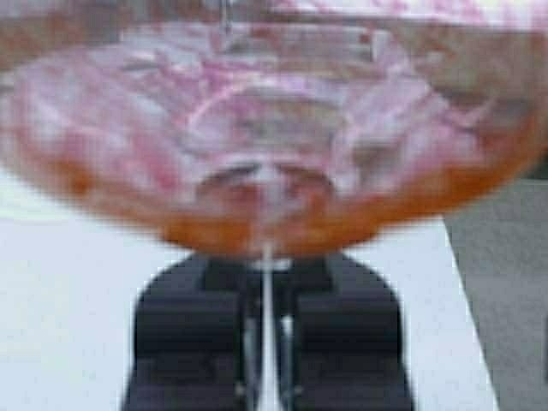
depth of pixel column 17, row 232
25.4 in.
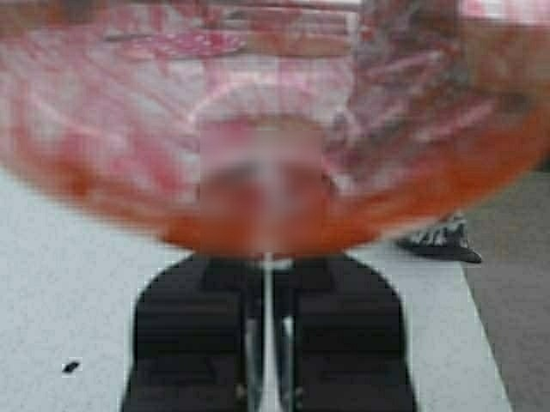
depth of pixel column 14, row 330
13.6 in.
